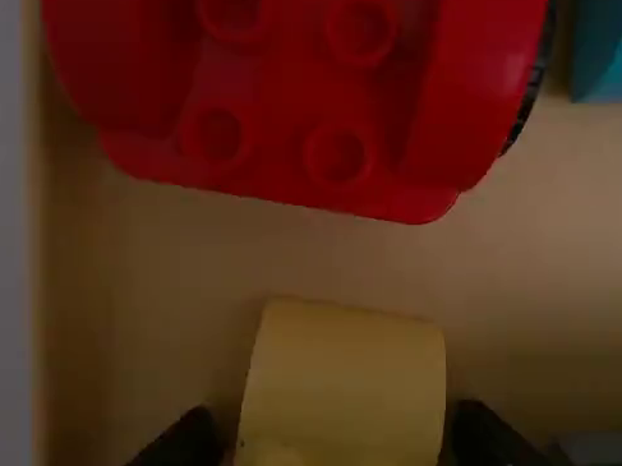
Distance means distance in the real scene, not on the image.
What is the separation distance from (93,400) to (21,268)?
0.096 ft

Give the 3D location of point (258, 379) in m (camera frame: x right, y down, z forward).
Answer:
(-0.008, 0.023, 0.079)

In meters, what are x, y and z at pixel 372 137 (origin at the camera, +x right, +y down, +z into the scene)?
(0.008, -0.012, 0.063)

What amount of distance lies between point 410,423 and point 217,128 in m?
0.053

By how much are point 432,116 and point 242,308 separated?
0.052 metres

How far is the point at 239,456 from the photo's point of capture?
0.078 m

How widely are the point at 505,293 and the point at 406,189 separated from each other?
3.6 centimetres

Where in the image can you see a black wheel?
[531,90]

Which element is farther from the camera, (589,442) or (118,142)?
(589,442)

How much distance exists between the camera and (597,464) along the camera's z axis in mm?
84

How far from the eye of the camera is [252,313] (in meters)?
0.093

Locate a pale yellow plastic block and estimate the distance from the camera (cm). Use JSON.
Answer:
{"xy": [342, 381], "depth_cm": 7.8}

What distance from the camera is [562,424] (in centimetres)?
9.3

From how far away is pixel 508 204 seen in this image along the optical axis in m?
0.087

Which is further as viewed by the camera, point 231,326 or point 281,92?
point 231,326

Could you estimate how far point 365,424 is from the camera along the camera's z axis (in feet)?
0.251

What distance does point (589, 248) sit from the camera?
87 mm

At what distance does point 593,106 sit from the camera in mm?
83
